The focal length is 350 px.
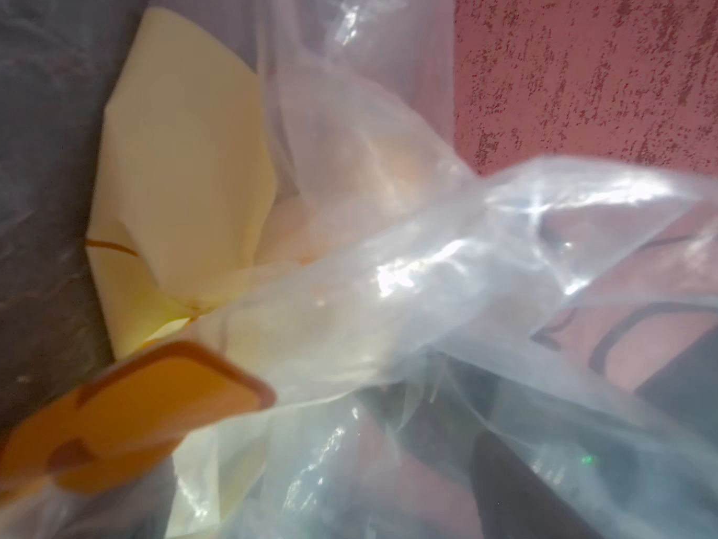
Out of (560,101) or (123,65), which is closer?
(123,65)

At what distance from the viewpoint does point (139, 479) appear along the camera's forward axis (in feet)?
0.244

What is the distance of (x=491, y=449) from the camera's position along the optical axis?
0.092m

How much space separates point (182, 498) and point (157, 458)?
5.0cm

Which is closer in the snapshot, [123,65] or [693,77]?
[123,65]

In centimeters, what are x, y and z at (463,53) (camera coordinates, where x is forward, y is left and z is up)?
(48.1, -13.8, 27.4)

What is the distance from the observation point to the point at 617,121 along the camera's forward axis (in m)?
0.455

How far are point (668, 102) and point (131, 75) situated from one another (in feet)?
1.845

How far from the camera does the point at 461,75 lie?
0.487 metres

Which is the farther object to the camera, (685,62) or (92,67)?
(685,62)

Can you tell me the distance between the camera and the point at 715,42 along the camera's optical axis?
0.417 metres

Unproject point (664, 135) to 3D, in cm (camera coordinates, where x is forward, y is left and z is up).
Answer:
(44.7, -35.4, 14.8)

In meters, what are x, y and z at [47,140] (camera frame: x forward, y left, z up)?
(0.068, 0.067, 0.026)

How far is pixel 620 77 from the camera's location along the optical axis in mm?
444

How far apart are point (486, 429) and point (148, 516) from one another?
0.125 m

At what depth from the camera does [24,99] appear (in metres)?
0.062

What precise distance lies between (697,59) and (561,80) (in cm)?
12.8

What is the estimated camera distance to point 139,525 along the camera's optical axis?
75 millimetres

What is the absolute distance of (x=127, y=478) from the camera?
0.231ft

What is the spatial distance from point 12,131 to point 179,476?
9.2cm
